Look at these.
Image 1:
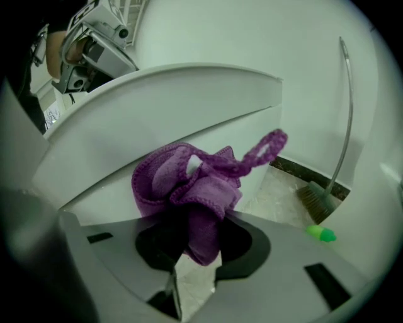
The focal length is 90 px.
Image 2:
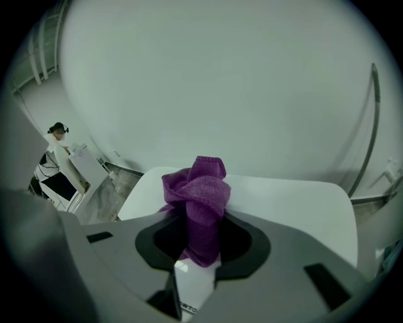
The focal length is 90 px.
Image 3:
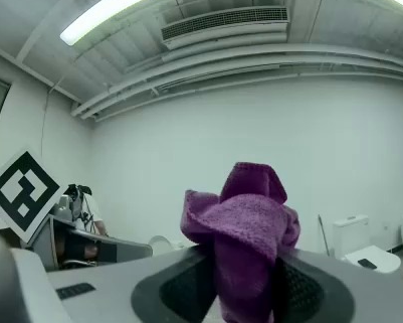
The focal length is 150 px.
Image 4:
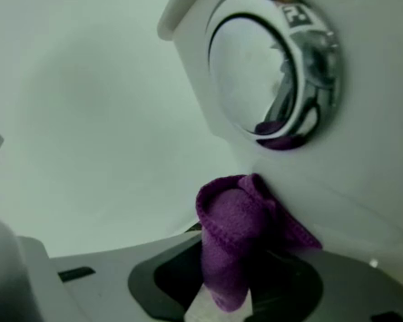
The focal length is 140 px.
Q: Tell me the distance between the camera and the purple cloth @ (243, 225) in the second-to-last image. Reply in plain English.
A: 8.0 cm from the camera.
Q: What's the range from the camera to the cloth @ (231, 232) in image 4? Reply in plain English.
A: It's roughly 7.6 cm from the lens.
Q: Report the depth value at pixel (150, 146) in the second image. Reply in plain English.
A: Pixel (150, 146) in the second image sits about 58.8 cm away.
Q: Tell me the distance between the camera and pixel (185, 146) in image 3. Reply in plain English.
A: Its depth is about 207.6 cm.
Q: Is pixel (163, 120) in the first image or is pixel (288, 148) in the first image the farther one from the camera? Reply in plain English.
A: Looks like pixel (288, 148) in the first image.
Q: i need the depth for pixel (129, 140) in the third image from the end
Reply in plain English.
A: 64.5 cm, roughly.
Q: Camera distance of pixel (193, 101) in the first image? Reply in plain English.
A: The camera is 8.7 cm from pixel (193, 101) in the first image.
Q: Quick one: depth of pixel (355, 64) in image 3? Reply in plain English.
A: The camera is 119.2 cm from pixel (355, 64) in image 3.
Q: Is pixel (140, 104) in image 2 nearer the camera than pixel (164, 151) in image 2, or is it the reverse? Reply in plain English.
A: Should be pixel (140, 104) in image 2.
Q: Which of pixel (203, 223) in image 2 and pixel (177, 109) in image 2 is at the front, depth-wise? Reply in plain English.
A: Should be pixel (203, 223) in image 2.
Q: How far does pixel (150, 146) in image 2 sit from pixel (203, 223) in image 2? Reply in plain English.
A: 63.7 cm
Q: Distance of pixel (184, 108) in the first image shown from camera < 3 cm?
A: No
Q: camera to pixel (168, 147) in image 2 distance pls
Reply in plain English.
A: About 53.4 cm from the camera.
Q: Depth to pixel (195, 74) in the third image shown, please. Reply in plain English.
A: 184.1 cm.
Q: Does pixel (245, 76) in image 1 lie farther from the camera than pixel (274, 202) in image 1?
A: No
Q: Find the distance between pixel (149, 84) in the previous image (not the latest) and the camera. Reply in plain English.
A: Depth: 201.8 cm.
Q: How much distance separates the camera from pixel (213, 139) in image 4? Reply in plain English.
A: Roughly 40.3 cm.
